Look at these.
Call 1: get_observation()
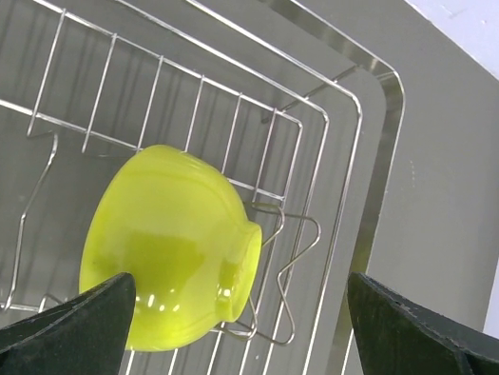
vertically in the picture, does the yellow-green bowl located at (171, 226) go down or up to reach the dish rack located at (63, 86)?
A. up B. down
A
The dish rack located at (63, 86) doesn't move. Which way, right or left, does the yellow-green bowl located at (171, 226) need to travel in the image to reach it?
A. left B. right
A
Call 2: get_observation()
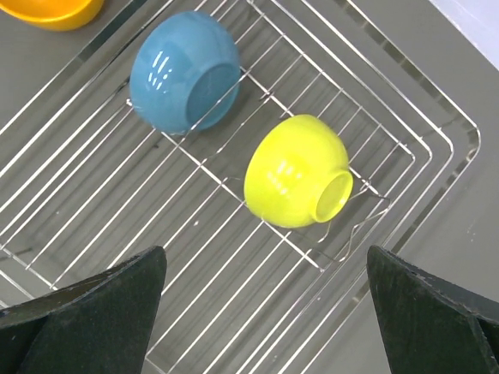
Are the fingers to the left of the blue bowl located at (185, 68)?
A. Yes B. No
B
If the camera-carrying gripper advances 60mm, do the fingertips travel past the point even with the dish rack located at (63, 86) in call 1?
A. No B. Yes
A
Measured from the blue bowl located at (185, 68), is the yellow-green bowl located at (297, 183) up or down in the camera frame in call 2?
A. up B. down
B
